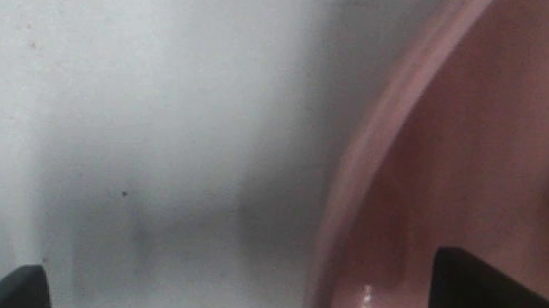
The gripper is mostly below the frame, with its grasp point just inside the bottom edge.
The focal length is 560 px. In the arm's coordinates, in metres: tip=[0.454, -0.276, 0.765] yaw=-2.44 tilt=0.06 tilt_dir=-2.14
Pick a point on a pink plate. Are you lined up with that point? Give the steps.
Pink plate: at (500, 126)
Where the gripper would land: (230, 281)
Offset right in the picture ≈ 0.056 m
Offset up in the picture ≈ 0.037 m
Picture right, in the arm's axes = (cos(yaw), sin(yaw)) = (cos(-2.44), sin(-2.44)) = (-0.764, -0.645)
Picture up, in the arm's axes = (-sin(yaw), cos(yaw)) = (0.645, -0.764)
Move = offset right × picture right + offset up × picture up = 0.056 × (-0.764, -0.645) + 0.037 × (0.645, -0.764) = (-0.019, -0.064) m
Target = tip + move = (0.454, -0.276) + (-0.019, -0.064) = (0.435, -0.340) m
Distance to move = √((-0.019)² + (-0.064)²) = 0.067 m
Lined up (within 0.02 m)? 0.067 ≥ 0.02, so no
